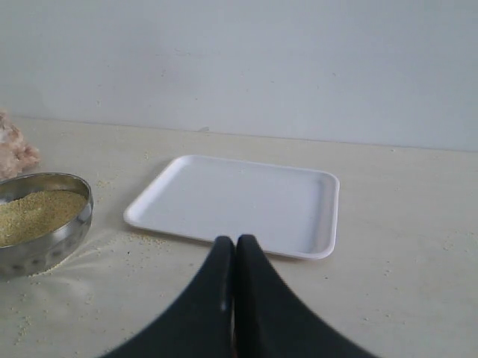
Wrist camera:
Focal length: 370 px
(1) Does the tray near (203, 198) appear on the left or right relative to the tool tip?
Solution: left
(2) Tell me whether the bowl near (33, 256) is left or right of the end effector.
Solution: left
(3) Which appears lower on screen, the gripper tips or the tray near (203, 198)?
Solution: the gripper tips
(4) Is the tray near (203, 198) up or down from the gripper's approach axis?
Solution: down
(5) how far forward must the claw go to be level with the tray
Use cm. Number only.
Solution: 37.1
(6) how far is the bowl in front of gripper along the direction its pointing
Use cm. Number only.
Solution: 20.3
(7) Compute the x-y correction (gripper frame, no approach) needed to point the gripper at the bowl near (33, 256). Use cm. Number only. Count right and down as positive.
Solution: -19.2, 13.6
